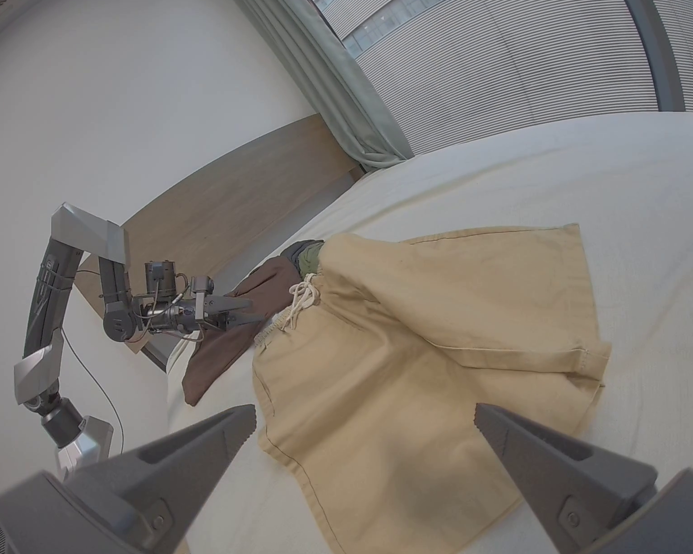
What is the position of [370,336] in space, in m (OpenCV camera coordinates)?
(0.027, 0.068, 0.259)

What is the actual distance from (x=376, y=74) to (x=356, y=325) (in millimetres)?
1348

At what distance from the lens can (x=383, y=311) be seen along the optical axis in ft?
0.90

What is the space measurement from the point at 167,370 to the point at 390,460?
0.89 m

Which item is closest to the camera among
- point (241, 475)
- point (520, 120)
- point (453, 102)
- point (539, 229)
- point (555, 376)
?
point (555, 376)

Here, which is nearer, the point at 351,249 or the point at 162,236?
the point at 351,249

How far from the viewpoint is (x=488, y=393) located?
0.446ft

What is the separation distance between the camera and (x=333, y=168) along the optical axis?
4.050ft

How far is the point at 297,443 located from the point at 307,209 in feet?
3.56

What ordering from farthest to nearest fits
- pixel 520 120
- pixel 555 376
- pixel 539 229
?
pixel 520 120, pixel 539 229, pixel 555 376

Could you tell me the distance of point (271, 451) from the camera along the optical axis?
18.9 centimetres

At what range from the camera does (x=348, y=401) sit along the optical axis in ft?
0.67

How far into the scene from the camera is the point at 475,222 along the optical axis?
0.35 metres

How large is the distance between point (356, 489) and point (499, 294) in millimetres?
229

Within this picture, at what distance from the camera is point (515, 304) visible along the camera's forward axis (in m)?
0.20

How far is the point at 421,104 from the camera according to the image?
99.9cm

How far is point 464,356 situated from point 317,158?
1259 millimetres

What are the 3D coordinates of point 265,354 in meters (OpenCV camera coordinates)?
(-0.138, 0.129, 0.372)

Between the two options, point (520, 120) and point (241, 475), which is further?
point (520, 120)

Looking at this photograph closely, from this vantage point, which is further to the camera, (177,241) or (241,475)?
(177,241)

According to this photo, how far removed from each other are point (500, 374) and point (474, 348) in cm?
2.7

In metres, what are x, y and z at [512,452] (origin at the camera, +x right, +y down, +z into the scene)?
(0.055, 0.058, 0.054)

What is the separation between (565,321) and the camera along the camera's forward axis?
0.15 m
